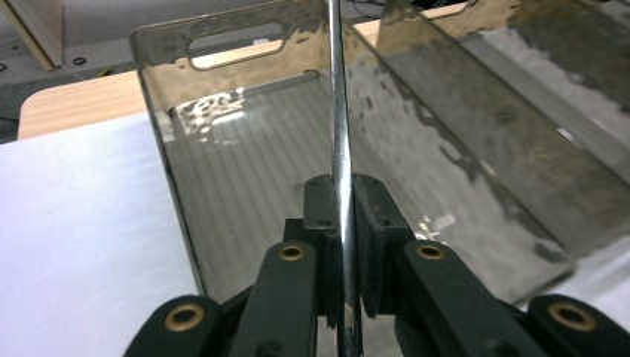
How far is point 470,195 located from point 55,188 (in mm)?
286

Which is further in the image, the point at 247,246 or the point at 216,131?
the point at 216,131

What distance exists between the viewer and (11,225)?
0.714 ft

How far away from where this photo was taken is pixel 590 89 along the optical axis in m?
0.297

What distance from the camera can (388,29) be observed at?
30.3 cm

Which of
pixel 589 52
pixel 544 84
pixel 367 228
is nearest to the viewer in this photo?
pixel 367 228

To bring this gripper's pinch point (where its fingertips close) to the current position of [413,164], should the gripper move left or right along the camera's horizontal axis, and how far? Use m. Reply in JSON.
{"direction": "right", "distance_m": 0.060}

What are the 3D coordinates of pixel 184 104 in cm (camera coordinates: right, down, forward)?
(-11.8, -6.7, 29.3)

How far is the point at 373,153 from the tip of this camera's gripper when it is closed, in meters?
0.161

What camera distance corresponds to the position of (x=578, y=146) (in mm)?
180

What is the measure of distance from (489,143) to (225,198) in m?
0.198

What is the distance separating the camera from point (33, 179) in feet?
0.786

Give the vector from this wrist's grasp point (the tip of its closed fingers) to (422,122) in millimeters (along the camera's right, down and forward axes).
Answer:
(58, -43, 89)

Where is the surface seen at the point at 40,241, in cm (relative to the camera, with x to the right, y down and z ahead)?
(-18.2, 4.2, 21.2)

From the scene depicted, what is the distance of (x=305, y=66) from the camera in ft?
1.042

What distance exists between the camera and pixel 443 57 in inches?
9.87

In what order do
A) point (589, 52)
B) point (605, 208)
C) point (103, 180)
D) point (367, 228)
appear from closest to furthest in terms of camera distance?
point (367, 228)
point (605, 208)
point (103, 180)
point (589, 52)

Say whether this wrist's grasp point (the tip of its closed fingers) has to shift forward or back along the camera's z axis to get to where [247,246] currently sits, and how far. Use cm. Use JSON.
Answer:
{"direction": "forward", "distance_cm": 10.2}

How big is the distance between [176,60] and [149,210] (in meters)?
0.123

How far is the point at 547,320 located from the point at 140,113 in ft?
1.023

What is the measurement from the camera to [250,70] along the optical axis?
0.300 meters

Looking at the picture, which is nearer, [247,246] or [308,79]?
[247,246]

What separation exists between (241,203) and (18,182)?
0.168 m

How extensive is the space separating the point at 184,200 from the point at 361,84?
0.161 meters

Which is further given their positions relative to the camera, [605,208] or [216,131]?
[216,131]

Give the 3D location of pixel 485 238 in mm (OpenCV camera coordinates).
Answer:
(107, 38, 202)

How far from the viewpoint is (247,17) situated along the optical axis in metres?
0.254
